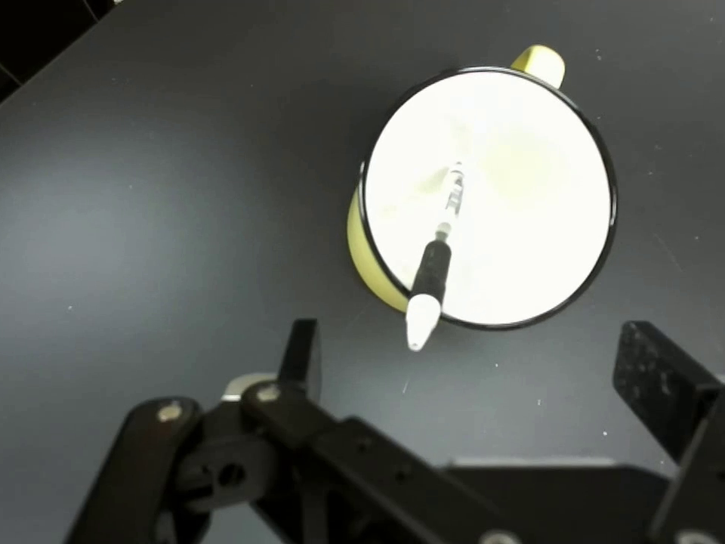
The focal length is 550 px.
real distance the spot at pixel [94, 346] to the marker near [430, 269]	16.4 cm.
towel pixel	Not found.
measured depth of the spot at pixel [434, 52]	29.3 cm.
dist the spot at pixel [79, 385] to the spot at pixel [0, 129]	12.3 cm.
